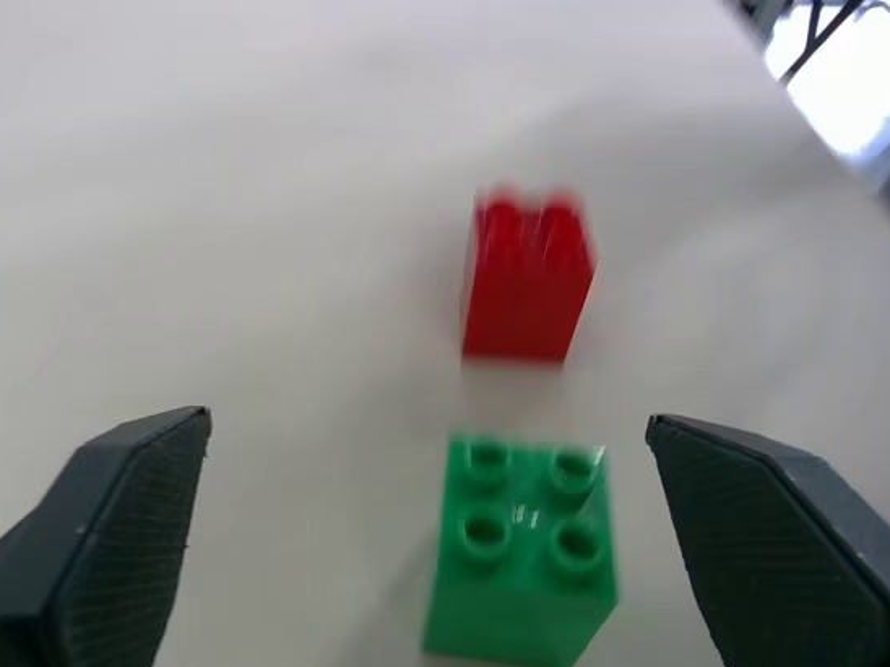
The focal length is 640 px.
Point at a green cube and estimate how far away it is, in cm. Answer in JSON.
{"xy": [525, 552], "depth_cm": 11.2}
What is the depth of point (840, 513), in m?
0.07
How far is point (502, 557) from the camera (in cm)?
11.0
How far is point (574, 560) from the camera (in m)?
0.11
